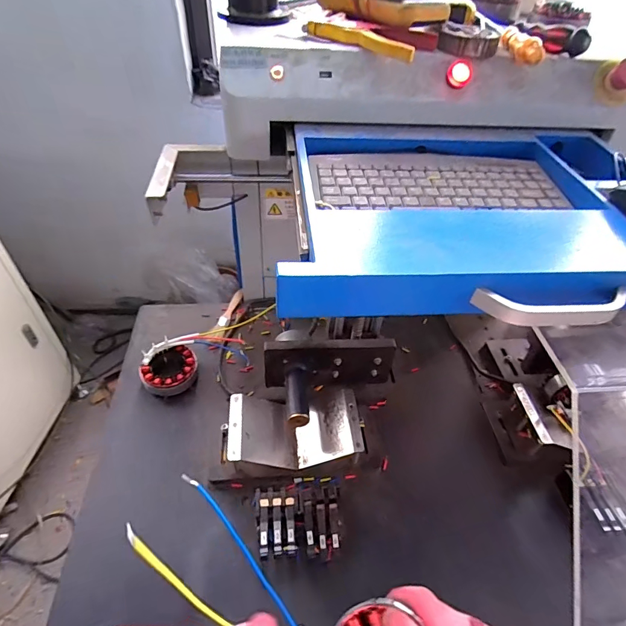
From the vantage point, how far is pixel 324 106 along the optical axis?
0.518 metres

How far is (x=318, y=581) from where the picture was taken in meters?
0.484

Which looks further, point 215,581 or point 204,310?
point 204,310

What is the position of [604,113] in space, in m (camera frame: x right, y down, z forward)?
(0.400, -0.273, 0.560)

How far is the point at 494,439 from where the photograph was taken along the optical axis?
618mm

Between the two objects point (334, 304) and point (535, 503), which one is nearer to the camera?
point (334, 304)

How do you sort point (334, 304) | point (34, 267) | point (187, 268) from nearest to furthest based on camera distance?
point (334, 304), point (187, 268), point (34, 267)

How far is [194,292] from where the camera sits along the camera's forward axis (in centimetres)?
146.5

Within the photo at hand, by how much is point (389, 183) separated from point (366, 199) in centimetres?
4.7

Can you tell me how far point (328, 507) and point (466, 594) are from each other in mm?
192

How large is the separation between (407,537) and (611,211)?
1.488 feet

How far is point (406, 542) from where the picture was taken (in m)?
0.528

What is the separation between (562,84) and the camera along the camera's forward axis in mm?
540

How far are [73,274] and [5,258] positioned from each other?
0.670 m

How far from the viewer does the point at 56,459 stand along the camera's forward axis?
1.385 m

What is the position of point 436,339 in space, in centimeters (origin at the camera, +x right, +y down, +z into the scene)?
(23.4, 5.0, 77.6)

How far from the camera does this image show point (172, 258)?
138.6 centimetres

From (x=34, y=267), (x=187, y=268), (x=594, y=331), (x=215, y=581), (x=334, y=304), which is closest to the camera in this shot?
(x=334, y=304)

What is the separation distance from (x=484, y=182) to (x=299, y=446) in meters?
0.425

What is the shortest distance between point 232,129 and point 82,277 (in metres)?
1.542

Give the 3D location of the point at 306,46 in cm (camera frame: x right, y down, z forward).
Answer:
(-0.8, -33.7, 51.6)

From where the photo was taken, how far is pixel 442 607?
0.321m

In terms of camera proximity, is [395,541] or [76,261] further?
[76,261]
